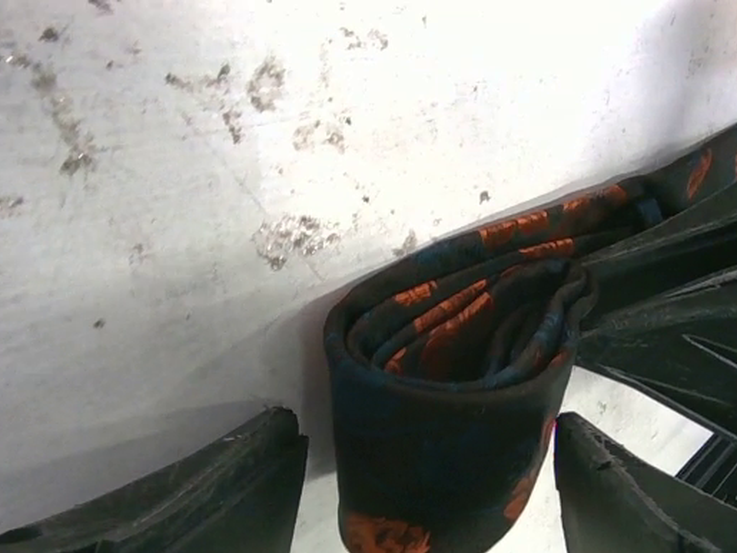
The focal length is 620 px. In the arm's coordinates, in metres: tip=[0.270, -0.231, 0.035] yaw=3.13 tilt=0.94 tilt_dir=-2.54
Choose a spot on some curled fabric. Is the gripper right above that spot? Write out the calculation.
Curled fabric: pixel (451, 333)
Spot straight below the gripper: (424, 421)
Error right in the image ≈ 0.019 m
Error up in the image ≈ 0.015 m
Image right, in the arm's axes = (cos(yaw), sin(yaw)) = (cos(3.13), sin(3.13)) = (-1.000, 0.012)
Image up, in the arm's axes = (-sin(yaw), cos(yaw)) = (-0.012, -1.000)
Move = error right · image right + error up · image up = 0.019 · (-1.000, 0.012) + 0.015 · (-0.012, -1.000) = (-0.019, -0.015) m
Goal = tip + move = (0.270, -0.231) + (-0.019, -0.015) = (0.251, -0.246) m
Length of the move = √((-0.019)² + (-0.015)²) = 0.024 m
Lined up (within 0.02 m)? 0.024 ≥ 0.02, so no
